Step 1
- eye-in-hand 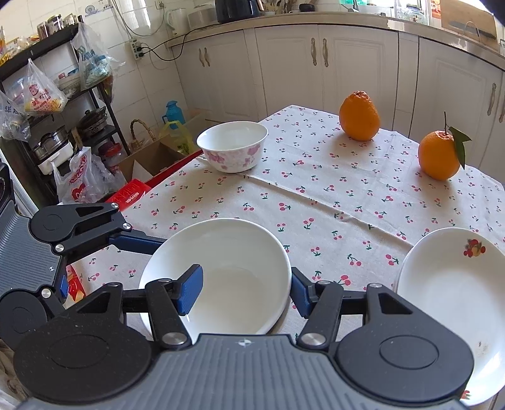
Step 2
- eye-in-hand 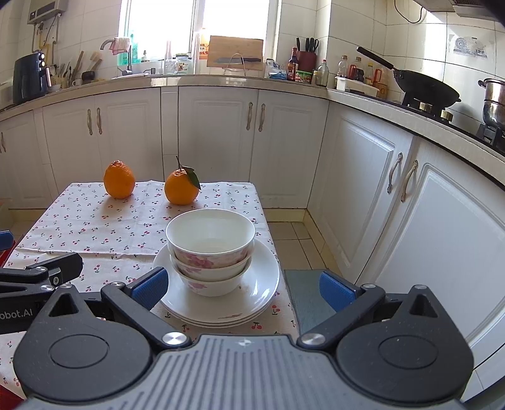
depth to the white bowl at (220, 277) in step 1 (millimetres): 172
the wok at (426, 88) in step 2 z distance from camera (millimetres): 580
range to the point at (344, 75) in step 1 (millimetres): 861
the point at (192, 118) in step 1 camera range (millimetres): 1598
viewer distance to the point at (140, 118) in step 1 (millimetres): 1581
